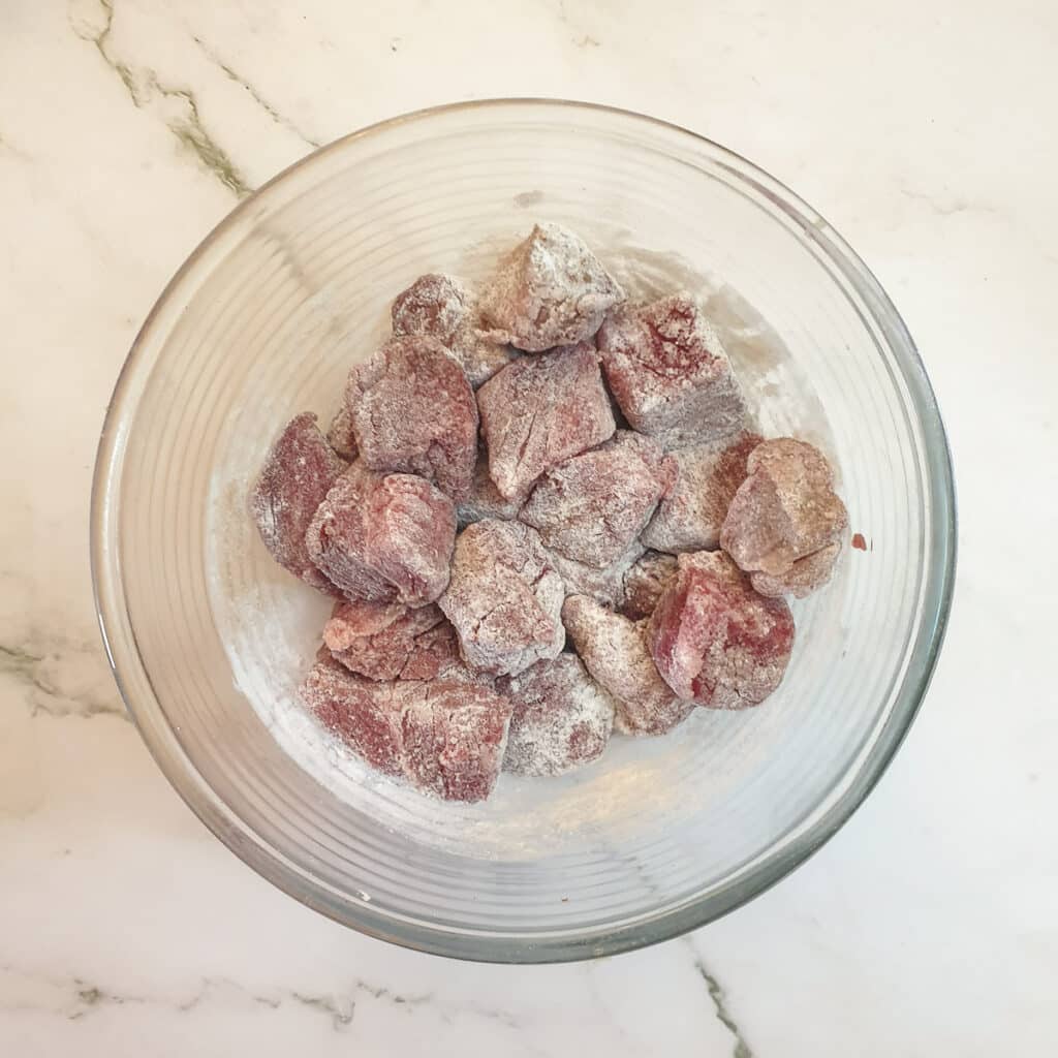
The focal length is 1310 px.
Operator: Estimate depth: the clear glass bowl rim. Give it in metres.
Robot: 0.346 m.
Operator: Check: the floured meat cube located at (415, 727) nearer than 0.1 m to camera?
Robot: No.
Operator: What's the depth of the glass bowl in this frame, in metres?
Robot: 0.367 m.
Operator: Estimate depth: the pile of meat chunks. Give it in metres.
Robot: 0.349 m.
